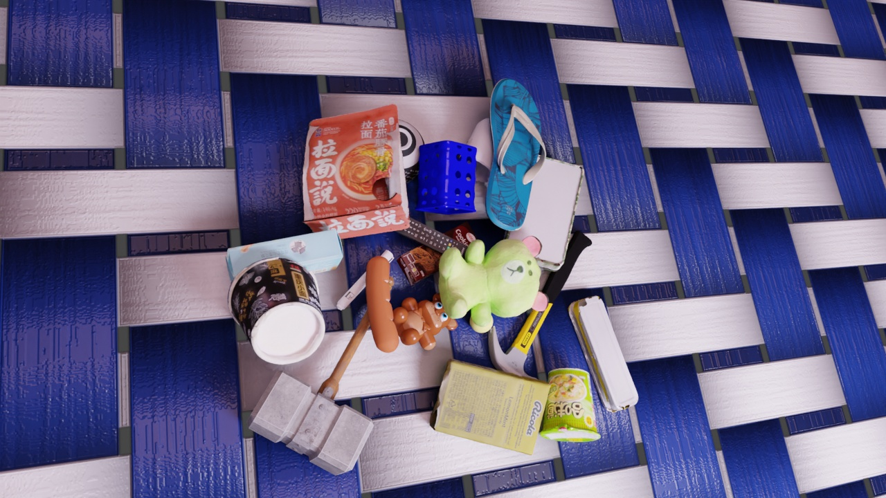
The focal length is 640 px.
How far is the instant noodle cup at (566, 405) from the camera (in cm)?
107.5
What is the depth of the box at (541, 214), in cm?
116.7
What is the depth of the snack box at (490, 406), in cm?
104.3
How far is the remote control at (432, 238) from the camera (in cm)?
108.6
